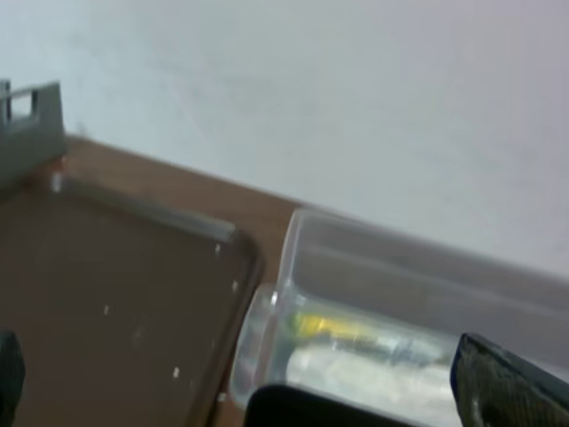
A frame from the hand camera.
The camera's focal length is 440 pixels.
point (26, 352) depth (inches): 11.3
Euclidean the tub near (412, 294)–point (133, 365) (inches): 9.3
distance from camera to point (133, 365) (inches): 12.0
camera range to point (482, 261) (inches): 15.1
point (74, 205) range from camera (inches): 18.3
